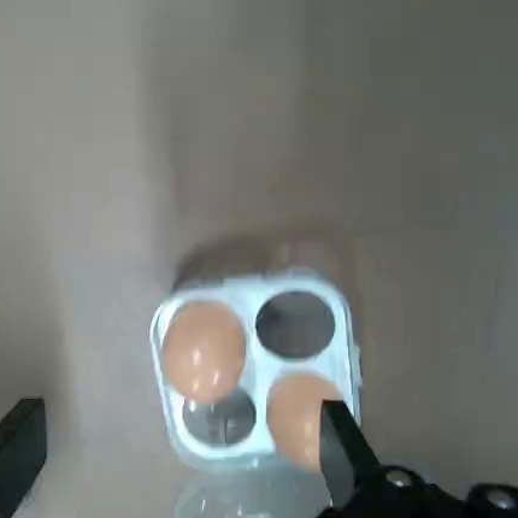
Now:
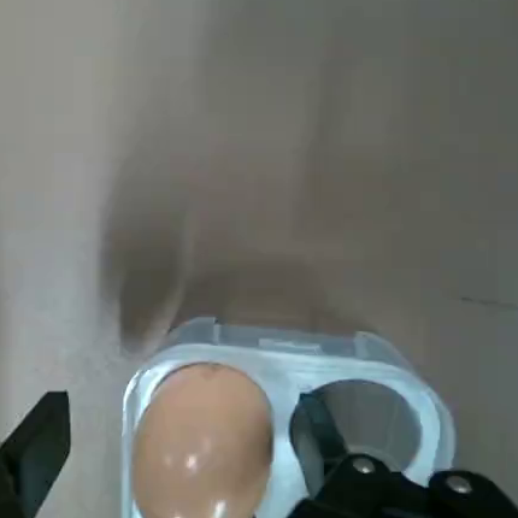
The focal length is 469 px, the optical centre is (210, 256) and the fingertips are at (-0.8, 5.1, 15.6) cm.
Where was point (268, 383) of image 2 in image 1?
[236, 305]
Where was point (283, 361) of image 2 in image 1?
[243, 290]
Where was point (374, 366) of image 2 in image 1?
[299, 280]
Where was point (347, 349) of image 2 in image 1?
[281, 273]
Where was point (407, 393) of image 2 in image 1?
[322, 293]
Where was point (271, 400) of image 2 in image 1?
[240, 314]
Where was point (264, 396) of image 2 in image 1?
[235, 313]
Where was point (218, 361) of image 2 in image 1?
[204, 296]
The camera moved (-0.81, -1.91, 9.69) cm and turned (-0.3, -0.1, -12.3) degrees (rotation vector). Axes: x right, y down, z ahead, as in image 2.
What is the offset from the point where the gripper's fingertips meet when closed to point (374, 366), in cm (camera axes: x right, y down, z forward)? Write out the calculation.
Match in image 1: (299, 280)
Lens distortion: small
With the camera's turn undone = (299, 280) rotated by (0.3, 0.1, 12.3) degrees = (293, 296)
Disparity in x = 293 - 374 = -81 px
Pixels from centre = 293 - 210 = 83 px
Depth = (focal length * move right - pixels from centre * move ahead) / disparity = (469 * (-0.81) - 83 * 9.69) / (-81) = (-379.89 - 804.27) / (-81) = -1184.16 / (-81) = 14.6 cm
Right of the camera = (x - centre x) * depth / focal length = (374 - 210) * 14.6 / 469 = 5.1 cm
Down from the camera = (y - centre y) * depth / focal length = (366 - 256) * 14.6 / 469 = 3.4 cm
From the fingertips = (right, down, depth) - fingertips = (5.1, 3.4, 14.6) - (-0.8, 5.1, 15.6) = (5.9, -1.7, -1.0) cm
Between the fingers? no
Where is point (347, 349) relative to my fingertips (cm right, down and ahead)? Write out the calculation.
Match in image 1: (281, 273)
Lens distortion: small
With the camera's turn undone = (281, 273) rotated by (0.3, 0.1, 12.3) degrees = (277, 285)
Disparity in x = 277 - 347 = -70 px
Pixels from centre = 277 - 210 = 67 px
Depth = (focal length * move right - pixels from centre * move ahead) / disparity = (469 * (-0.81) - 67 * 9.69) / (-70) = (-379.89 - 649.23) / (-70) = -1029.12 / (-70) = 14.7 cm
Right of the camera = (x - centre x) * depth / focal length = (347 - 210) * 14.7 / 469 = 4.3 cm
Down from the camera = (y - centre y) * depth / focal length = (349 - 256) * 14.7 / 469 = 2.9 cm
From the fingertips = (right, down, depth) - fingertips = (4.3, 2.9, 14.7) - (-0.8, 5.1, 15.6) = (5.1, -2.2, -0.9) cm
Between the fingers? no
